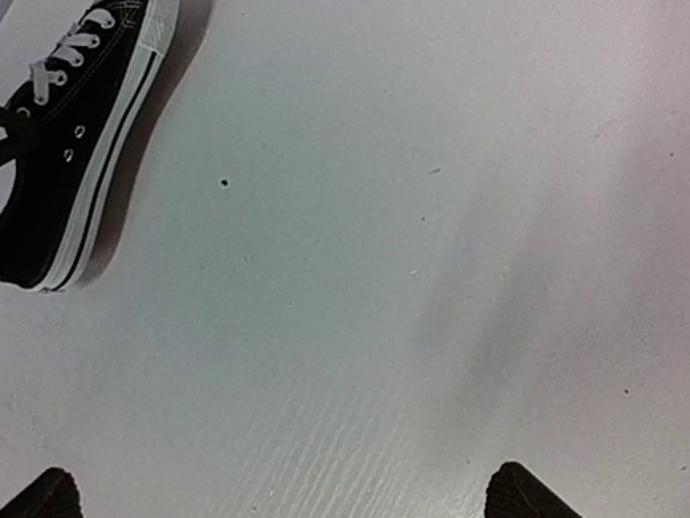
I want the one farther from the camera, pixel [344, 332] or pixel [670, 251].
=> pixel [344, 332]
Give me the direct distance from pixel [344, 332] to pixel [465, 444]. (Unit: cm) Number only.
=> 7.8
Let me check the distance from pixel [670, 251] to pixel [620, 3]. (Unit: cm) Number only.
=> 12.8
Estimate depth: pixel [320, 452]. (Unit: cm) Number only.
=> 25.2
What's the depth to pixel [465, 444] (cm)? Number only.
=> 22.5
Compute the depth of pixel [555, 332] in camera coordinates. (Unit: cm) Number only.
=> 22.0
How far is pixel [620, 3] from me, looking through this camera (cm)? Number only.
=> 23.5
